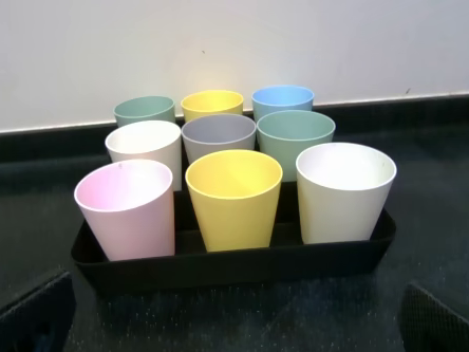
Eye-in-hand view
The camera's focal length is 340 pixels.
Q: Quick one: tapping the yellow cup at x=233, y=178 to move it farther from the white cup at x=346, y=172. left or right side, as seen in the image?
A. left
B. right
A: B. right
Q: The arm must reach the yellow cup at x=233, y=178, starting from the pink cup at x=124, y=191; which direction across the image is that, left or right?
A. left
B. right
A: B. right
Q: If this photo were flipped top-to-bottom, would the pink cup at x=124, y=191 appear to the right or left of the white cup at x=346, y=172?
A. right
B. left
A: B. left
